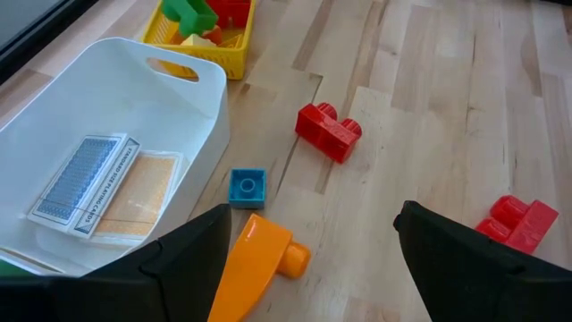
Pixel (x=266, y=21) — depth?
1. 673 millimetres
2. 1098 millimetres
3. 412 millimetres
3

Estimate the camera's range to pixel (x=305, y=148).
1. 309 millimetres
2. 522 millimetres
1

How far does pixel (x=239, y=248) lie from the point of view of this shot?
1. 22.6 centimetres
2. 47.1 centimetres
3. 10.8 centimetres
1

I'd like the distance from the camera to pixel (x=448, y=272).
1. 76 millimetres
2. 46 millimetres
1

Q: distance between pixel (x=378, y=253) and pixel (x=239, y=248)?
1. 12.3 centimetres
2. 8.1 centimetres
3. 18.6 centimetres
1

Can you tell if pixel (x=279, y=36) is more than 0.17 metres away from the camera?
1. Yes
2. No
1

